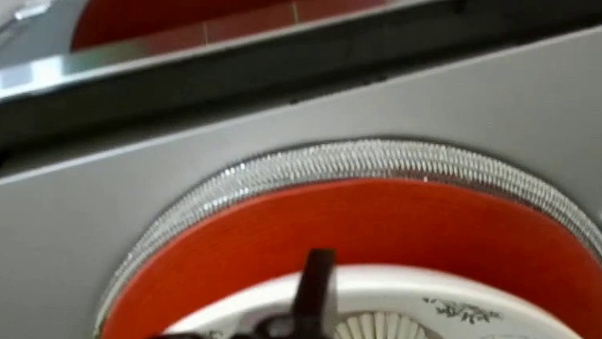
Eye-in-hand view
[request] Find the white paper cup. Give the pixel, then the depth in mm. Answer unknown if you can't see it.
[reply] unknown
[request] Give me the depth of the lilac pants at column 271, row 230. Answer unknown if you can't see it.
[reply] unknown
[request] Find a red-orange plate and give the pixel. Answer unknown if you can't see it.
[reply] column 401, row 223
